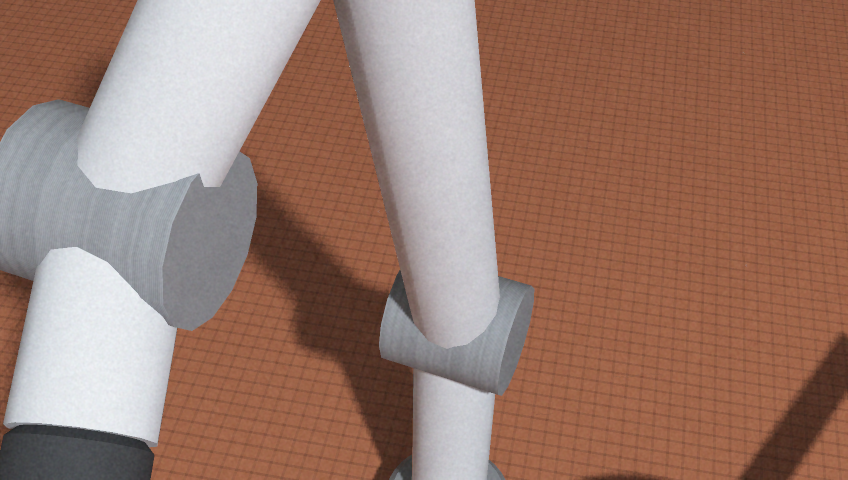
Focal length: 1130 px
Guess how far the spot at pixel (462, 434) is from the lens. I need it in centimeters. -> 60.9 centimeters
Guess how far the spot at pixel (529, 352) is from the lens. I need it in centimeters. -> 81.4 centimeters
Guess how far the spot at pixel (22, 177) is from the lens. I need it in centimeters. -> 33.2 centimeters
Guess how far the spot at pixel (818, 70) is from the lens. I need it in centimeters. -> 107.0 centimeters
Guess how far the spot at pixel (243, 457) is from the lens. I need it in centimeters. -> 74.5 centimeters
Guess how far the spot at pixel (435, 407) is from the lens. I need it in centimeters. -> 59.6 centimeters
